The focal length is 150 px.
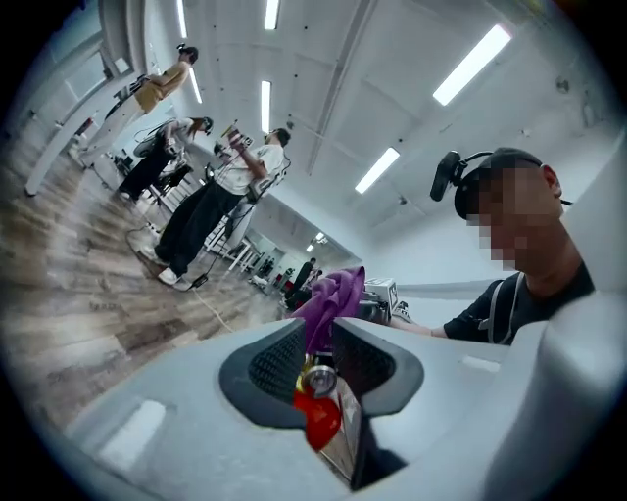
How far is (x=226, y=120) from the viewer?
3.301 m

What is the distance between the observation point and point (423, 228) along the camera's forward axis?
2487mm

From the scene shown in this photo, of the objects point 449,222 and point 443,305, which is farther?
point 449,222

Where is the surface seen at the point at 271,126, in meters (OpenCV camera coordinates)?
(-1.100, -3.111, 3.133)

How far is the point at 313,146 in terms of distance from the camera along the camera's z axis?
3.133 m

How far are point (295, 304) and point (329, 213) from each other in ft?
8.365

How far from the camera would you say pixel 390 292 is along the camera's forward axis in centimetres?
27.7

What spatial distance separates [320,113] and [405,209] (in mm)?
2678

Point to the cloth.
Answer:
[331, 293]

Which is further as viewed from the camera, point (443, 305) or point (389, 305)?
point (443, 305)

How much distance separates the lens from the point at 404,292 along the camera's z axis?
220.0cm

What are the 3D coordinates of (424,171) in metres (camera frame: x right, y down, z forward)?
(1.930, -1.333, 2.101)

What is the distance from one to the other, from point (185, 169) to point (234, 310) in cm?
326.3

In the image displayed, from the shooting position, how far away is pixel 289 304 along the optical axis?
346.3cm

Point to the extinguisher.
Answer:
(319,419)

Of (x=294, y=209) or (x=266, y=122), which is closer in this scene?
(x=266, y=122)

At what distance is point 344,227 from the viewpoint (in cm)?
400.7

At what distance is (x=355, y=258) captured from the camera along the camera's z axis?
4.084 m

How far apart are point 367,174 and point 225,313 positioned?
286.3 centimetres
